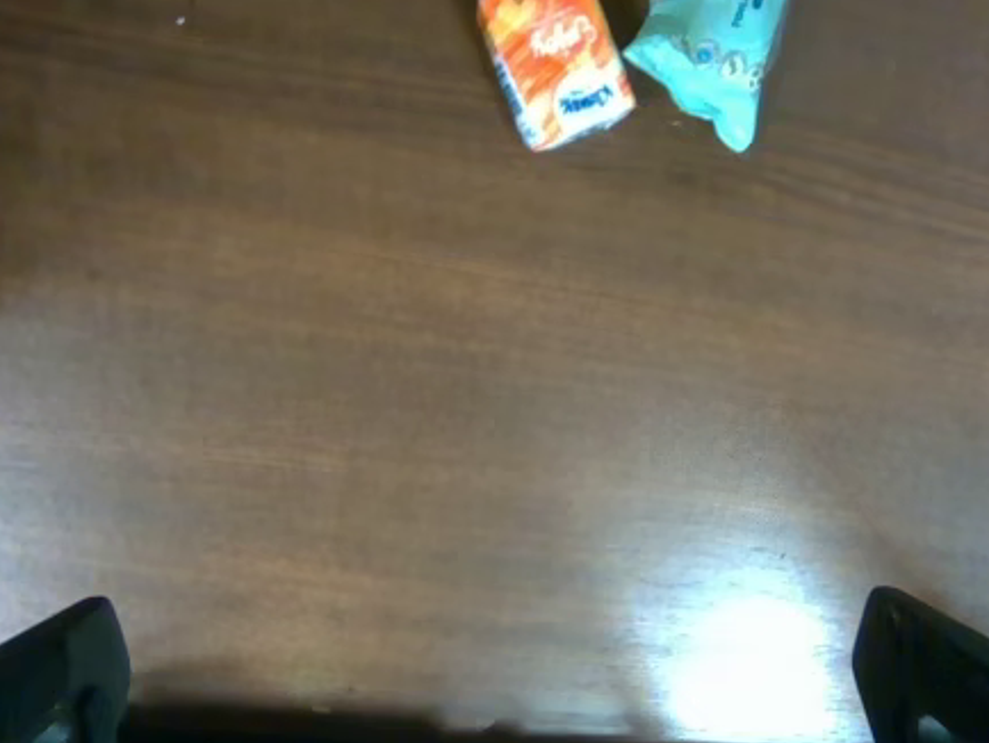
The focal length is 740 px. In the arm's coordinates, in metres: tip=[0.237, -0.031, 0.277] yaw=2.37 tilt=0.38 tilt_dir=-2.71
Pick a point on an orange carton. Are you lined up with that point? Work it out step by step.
Orange carton: at (543, 19)
Going straight down, the gripper lands at: (411, 382)
Error right in the picture ≈ 0.059 m
Error up in the picture ≈ 0.172 m
Picture right, in the arm's axes = (cos(yaw), sin(yaw)) = (cos(2.37), sin(2.37)) = (-0.717, 0.697)
Picture up, in the arm's axes = (-sin(yaw), cos(yaw)) = (-0.697, -0.717)
Move = error right × picture right + error up × picture up = 0.059 × (-0.717, 0.697) + 0.172 × (-0.697, -0.717) = (-0.162, -0.082) m
Goal = tip + move = (0.237, -0.031) + (-0.162, -0.082) = (0.075, -0.113) m
Length of the move = √((-0.162)² + (-0.082)²) = 0.182 m
Lined up (within 0.02 m)? 0.182 ≥ 0.02, so no
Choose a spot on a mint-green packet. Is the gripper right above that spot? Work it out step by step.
Mint-green packet: at (705, 49)
Going straight down, the gripper lands at: (411, 382)
Error right in the picture ≈ 0.132 m
Error up in the picture ≈ 0.158 m
Picture right, in the arm's axes = (cos(yaw), sin(yaw)) = (cos(2.37), sin(2.37)) = (-0.717, 0.697)
Picture up, in the arm's axes = (-sin(yaw), cos(yaw)) = (-0.697, -0.717)
Move = error right × picture right + error up × picture up = 0.132 × (-0.717, 0.697) + 0.158 × (-0.697, -0.717) = (-0.205, -0.021) m
Goal = tip + move = (0.237, -0.031) + (-0.205, -0.021) = (0.032, -0.052) m
Length of the move = √((-0.205)² + (-0.021)²) = 0.206 m
Lined up (within 0.02 m)? 0.206 ≥ 0.02, so no
